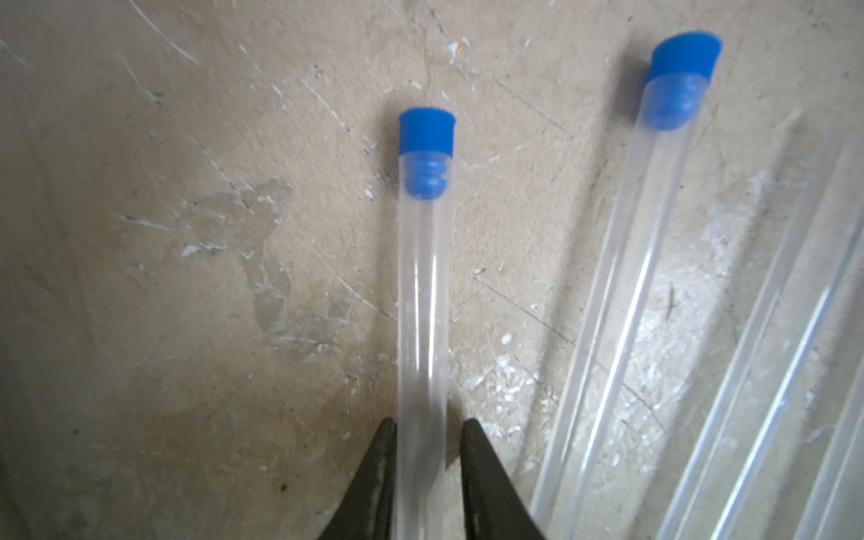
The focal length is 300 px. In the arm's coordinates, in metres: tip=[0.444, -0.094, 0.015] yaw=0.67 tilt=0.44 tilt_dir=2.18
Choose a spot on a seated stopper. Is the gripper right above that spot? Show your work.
Seated stopper: pixel (426, 136)
Going straight down, the gripper lands at: (431, 438)
Error right in the picture ~ -0.001 m
Error up in the picture ~ 0.082 m
Picture right, in the arm's axes = (cos(yaw), sin(yaw)) = (cos(0.67), sin(0.67)) = (0.784, 0.621)
Picture up, in the arm's axes = (-sin(yaw), cos(yaw)) = (-0.621, 0.784)
Move = error right * picture right + error up * picture up = -0.001 * (0.784, 0.621) + 0.082 * (-0.621, 0.784) = (-0.052, 0.064) m
Target = tip + move = (0.444, -0.094) + (-0.052, 0.064) = (0.392, -0.030) m
Distance to move = sqrt((-0.052)**2 + 0.064**2) = 0.082 m
Lined up (within 0.02 m)? 0.082 >= 0.02, so no
